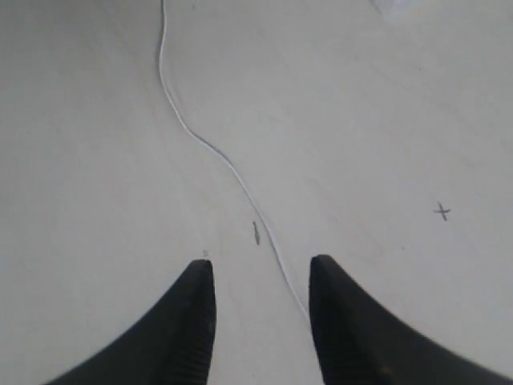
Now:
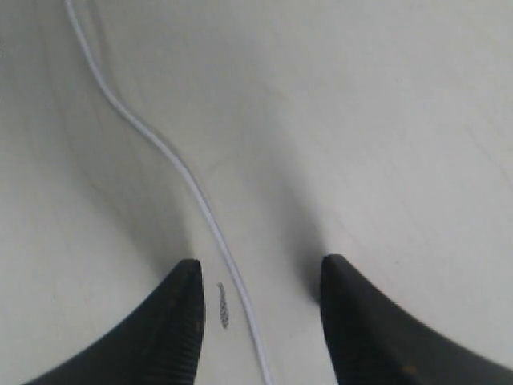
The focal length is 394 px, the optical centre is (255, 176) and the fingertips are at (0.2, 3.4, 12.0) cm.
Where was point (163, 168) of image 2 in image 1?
[219, 166]
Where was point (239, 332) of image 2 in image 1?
[266, 246]
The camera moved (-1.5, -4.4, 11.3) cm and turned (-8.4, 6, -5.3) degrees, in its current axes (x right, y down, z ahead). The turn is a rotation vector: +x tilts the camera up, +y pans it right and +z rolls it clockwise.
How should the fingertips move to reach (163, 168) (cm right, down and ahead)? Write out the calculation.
In image 1: (219, 166)
Lens distortion: small
Without the rotation = (219, 166) rotated by (8.4, -6, 5.3) degrees = (180, 102)
Shift in y = 102 - 168 = -66 px
Pixels from centre = 102 - 176 = -74 px
Depth = (focal length * move down - pixels from centre * move ahead) / shift = (394 * (-4.4) - (-74) * 11.3) / (-66) = (-1733.6 - (-836.2)) / (-66) = -897.4 / (-66) = 13.6 cm
Right of the camera = (x - centre x) * depth / focal length = (163 - 255) * 13.6 / 394 = -3.2 cm
Down from the camera = (y - centre y) * depth / focal length = (168 - 176) * 13.6 / 394 = -0.3 cm
From the fingertips = (right, down, depth) - fingertips = (-3.2, -0.3, 13.6) - (0.2, 3.4, 12.0) = (-3.4, -3.7, 1.6) cm
Would the fingertips close on that exact spot? no
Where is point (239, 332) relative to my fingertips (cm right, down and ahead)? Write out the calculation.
In image 1: (266, 246)
Lens distortion: small
Without the rotation = (266, 246) rotated by (8.4, -6, 5.3) degrees = (221, 186)
Shift in y = 186 - 332 = -146 px
Pixels from centre = 186 - 176 = 10 px
Depth = (focal length * move down - pixels from centre * move ahead) / shift = (394 * (-4.4) - 10 * 11.3) / (-146) = (-1733.6 - 113) / (-146) = -1846.6 / (-146) = 12.6 cm
Right of the camera = (x - centre x) * depth / focal length = (239 - 255) * 12.6 / 394 = -0.5 cm
Down from the camera = (y - centre y) * depth / focal length = (332 - 176) * 12.6 / 394 = 5.0 cm
From the fingertips = (right, down, depth) - fingertips = (-0.5, 5.0, 12.6) - (0.2, 3.4, 12.0) = (-0.7, 1.6, 0.6) cm
Would the fingertips close on that exact spot? maybe
